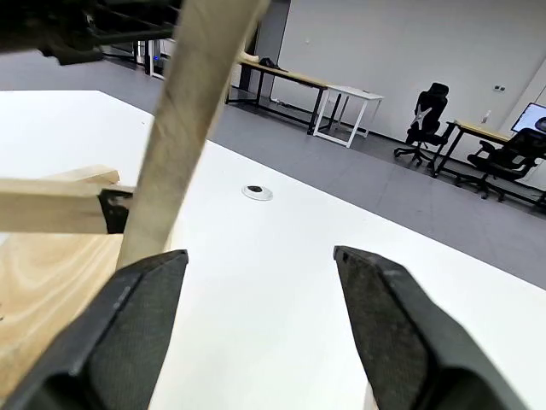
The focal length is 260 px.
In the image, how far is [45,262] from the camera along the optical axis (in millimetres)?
231

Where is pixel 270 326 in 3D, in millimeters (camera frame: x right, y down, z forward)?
(1, 96, 247)

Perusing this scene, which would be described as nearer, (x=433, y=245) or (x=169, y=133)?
(x=169, y=133)

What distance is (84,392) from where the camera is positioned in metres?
0.048

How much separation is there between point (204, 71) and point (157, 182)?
1.98 inches

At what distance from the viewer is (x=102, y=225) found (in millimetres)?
159

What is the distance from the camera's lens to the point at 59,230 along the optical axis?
15.5cm

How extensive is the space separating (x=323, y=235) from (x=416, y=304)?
333 mm

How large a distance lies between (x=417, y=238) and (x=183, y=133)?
43.6 centimetres

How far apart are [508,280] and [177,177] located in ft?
1.608

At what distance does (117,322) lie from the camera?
2.23 inches

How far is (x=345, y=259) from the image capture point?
0.307 feet

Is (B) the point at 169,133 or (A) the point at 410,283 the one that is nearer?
(A) the point at 410,283

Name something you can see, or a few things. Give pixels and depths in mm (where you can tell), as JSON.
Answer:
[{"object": "round cable grommet", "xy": [257, 192]}, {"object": "tall leg", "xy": [194, 112], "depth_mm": 100}]

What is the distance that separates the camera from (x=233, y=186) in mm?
448

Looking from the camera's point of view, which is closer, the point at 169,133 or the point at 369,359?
the point at 369,359

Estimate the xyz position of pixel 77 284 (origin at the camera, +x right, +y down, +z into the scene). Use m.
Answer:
(-0.164, 0.049, 0.221)

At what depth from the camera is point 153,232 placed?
0.420 ft
